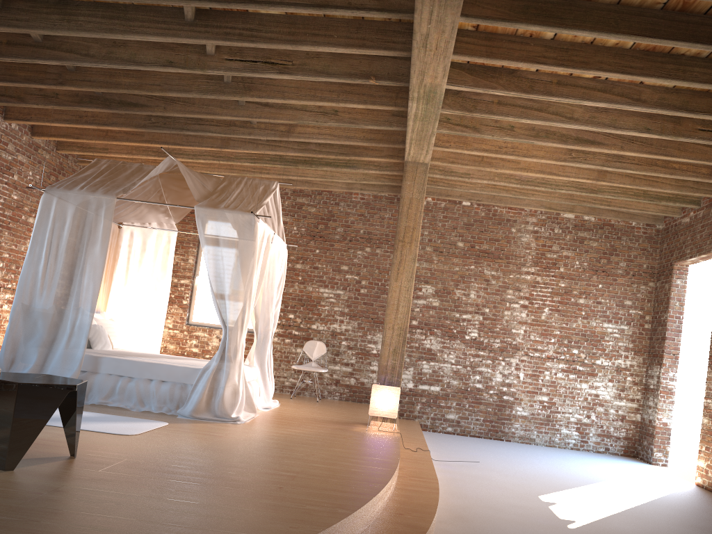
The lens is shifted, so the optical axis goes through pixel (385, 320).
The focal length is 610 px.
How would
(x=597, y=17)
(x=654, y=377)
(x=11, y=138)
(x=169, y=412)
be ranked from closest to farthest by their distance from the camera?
(x=597, y=17)
(x=169, y=412)
(x=11, y=138)
(x=654, y=377)

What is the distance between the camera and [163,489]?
11.1 ft

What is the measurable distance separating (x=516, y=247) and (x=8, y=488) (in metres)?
8.02

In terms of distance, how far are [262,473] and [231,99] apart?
406 centimetres

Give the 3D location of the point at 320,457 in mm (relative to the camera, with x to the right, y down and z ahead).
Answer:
(-517, 1090, 4876)

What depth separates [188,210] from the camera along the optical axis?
7885mm

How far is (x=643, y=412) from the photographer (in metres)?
9.54

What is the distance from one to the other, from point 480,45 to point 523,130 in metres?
1.91

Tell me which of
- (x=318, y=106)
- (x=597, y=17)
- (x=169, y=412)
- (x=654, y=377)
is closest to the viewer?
(x=597, y=17)

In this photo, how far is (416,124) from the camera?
599 cm

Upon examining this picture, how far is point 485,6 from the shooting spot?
448 centimetres

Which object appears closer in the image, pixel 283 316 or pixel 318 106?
pixel 318 106

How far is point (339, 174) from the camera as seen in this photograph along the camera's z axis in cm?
918

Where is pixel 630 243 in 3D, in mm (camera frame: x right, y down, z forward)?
(3868, -1224, 9744)

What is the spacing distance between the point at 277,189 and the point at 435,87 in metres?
2.77

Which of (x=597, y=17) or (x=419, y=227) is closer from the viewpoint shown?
(x=597, y=17)

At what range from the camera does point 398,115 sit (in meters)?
6.83

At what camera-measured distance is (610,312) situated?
970 centimetres

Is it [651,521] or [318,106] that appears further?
[318,106]

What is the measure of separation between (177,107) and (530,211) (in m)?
5.51

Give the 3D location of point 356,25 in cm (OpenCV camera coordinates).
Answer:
(-26, -244, 508)

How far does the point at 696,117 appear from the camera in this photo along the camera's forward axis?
5.67 m

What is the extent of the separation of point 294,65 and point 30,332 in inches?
146
